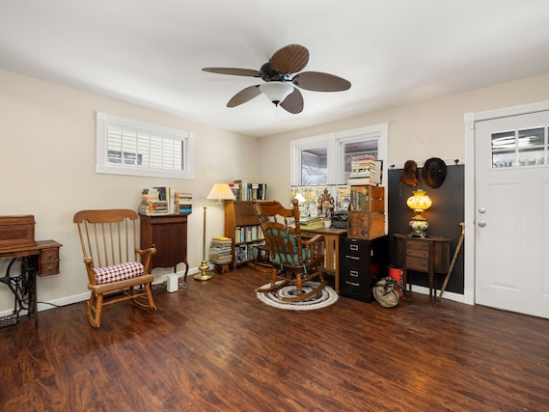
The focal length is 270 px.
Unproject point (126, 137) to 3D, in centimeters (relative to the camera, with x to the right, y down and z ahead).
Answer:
(-194, -91, 359)

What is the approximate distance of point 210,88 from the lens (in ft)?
9.87

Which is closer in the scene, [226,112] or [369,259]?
[369,259]

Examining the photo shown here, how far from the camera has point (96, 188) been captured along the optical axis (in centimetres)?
329

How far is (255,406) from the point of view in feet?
5.04

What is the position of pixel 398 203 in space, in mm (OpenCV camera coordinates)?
(1651, -38, 3480)

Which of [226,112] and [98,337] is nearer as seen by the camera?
[98,337]

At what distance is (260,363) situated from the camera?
1946mm

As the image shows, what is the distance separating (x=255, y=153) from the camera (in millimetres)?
5281

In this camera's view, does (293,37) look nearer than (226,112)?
Yes

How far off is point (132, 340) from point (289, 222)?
286 cm

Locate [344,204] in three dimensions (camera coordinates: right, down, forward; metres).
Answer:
(1.07, -0.03, 3.99)

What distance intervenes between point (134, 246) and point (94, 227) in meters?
0.52

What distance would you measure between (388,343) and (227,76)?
2.87 metres

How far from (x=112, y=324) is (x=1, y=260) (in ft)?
4.17

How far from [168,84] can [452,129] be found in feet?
10.8

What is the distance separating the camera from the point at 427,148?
10.7 feet

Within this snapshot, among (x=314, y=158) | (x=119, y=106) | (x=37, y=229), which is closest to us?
(x=37, y=229)

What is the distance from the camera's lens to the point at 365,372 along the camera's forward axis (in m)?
1.81

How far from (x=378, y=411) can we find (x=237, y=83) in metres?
2.98

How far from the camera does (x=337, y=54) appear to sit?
7.47ft

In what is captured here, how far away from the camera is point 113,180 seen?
11.3 ft

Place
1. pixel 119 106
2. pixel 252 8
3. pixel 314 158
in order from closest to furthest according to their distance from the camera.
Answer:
1. pixel 252 8
2. pixel 119 106
3. pixel 314 158
